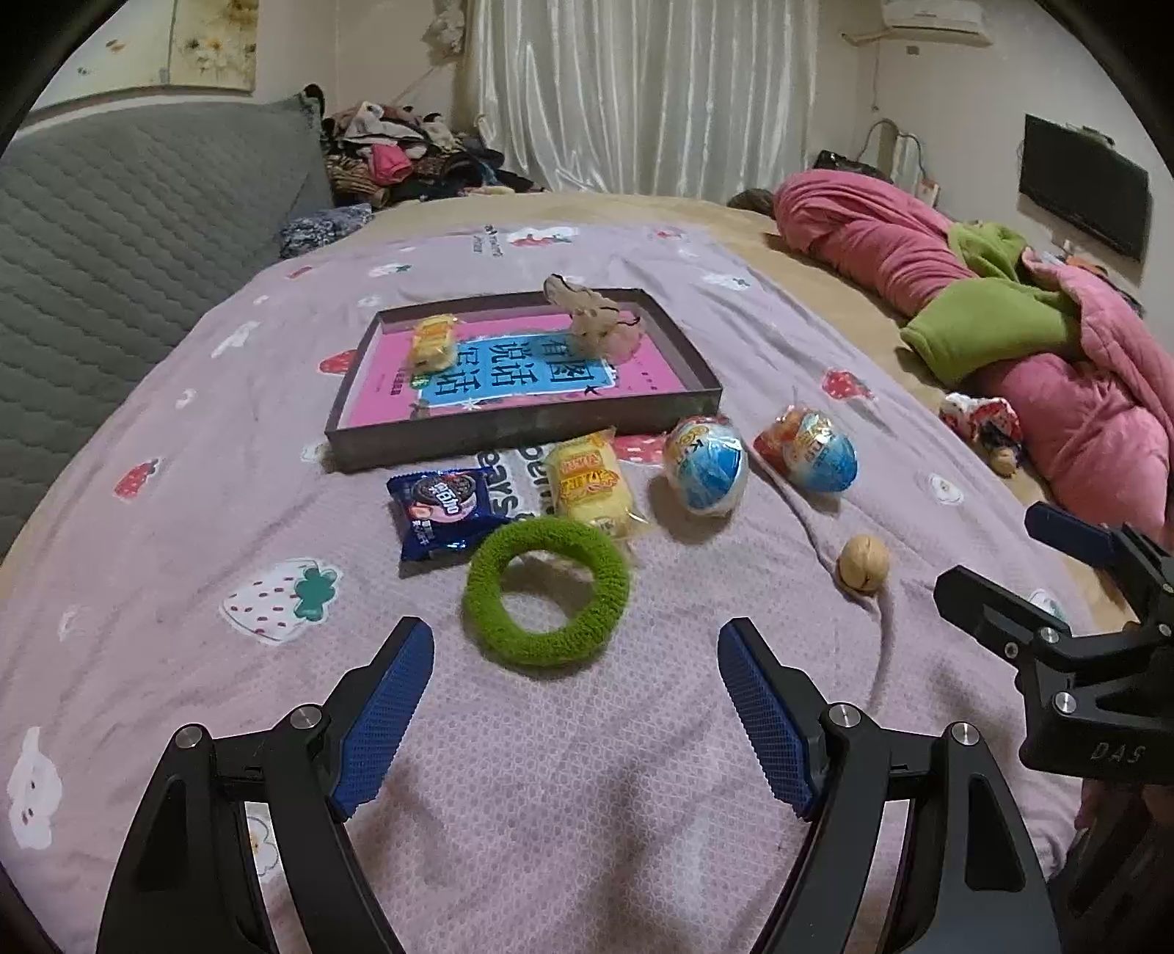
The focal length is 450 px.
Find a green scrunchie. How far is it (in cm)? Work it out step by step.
Location: (577, 541)
Edge pixels: (531, 666), (562, 518)
Size in the image = sqrt((562 - 531)^2 + (666 - 518)^2) = 151 px
True size ≈ 7.1 cm
Distance = focal length * true size / size in the image = 450 * 7.1 / 151 = 21.2 cm
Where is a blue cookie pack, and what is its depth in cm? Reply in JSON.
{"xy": [446, 508], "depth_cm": 24.6}
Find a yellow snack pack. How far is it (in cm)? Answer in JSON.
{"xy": [434, 343], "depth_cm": 38.5}
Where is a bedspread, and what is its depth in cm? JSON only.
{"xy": [596, 806], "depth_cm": 14.6}
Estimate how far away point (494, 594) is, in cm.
21.2
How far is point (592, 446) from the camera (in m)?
0.275
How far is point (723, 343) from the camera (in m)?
0.449
